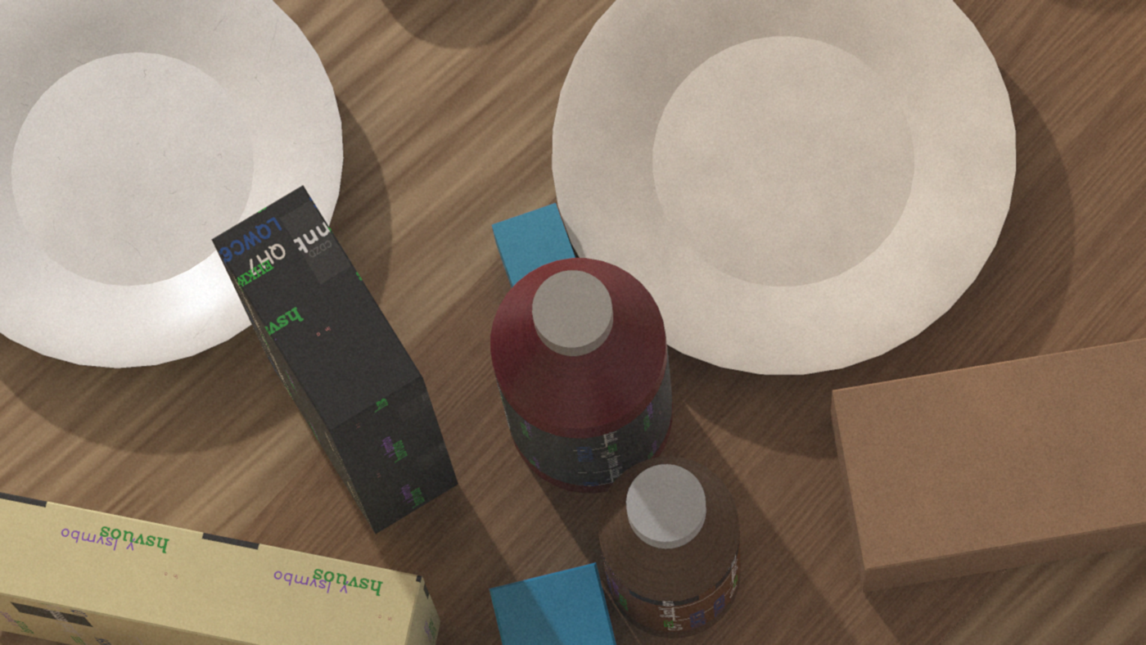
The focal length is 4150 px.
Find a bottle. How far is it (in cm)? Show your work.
Location: (583, 372)
Edge pixels: (500, 389), (668, 361)
Span in the image = sqrt((668 - 500)^2 + (389 - 361)^2) = 170 px
Physical span: about 6.6 cm
Depth = focal length * physical span / span in the image = 4150 * 6.6 / 170 = 161.1 cm
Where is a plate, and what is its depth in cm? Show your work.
Location: (787, 170)
Edge pixels: (555, 187), (1012, 187)
Span in the image = 1012 - 555 = 457 px
Physical span: about 18.9 cm
Depth = focal length * physical span / span in the image = 4150 * 18.9 / 457 = 171.6 cm
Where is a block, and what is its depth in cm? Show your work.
Location: (531, 241)
Edge pixels: (500, 256), (566, 233)
Span in the image = sqrt((566 - 500)^2 + (256 - 233)^2) = 70 px
Physical span: about 2.9 cm
Depth = focal length * physical span / span in the image = 4150 * 2.9 / 70 = 171.9 cm
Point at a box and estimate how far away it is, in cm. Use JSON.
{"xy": [338, 358], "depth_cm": 154.0}
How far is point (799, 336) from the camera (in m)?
1.71
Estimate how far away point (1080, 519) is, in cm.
165.2
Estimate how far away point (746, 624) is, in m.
1.70
